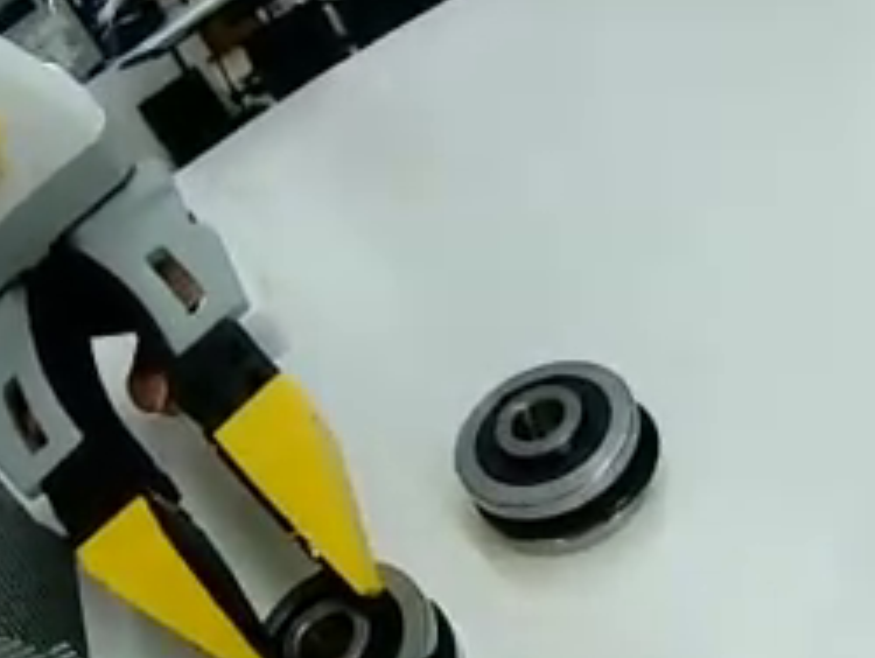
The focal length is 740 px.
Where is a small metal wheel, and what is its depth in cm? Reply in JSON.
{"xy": [558, 449], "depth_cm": 14.8}
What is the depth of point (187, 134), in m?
3.807
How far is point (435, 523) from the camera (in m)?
0.178
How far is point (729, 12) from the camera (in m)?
0.330
